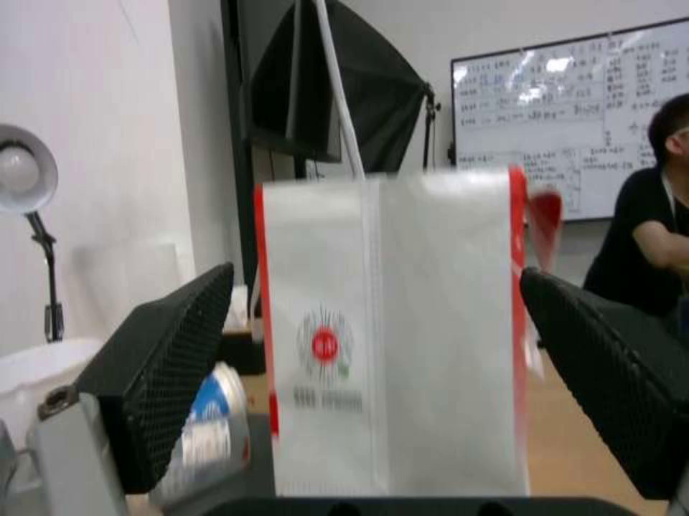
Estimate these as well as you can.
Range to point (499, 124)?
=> 89.0 in
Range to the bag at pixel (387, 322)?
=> 9.3 in
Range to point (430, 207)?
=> 8.5 in
